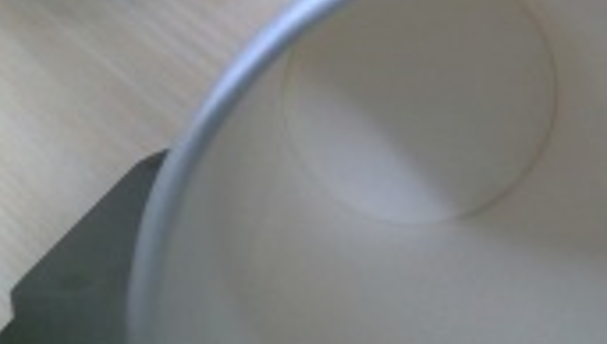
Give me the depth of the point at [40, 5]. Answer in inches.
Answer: 8.2 in.
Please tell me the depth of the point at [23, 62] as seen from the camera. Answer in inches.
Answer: 8.2 in.
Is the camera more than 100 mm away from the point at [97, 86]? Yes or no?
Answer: Yes.
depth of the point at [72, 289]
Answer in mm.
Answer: 71 mm.
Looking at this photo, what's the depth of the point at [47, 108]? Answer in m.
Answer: 0.208 m.
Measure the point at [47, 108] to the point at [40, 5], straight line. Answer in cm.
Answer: 2.6 cm.
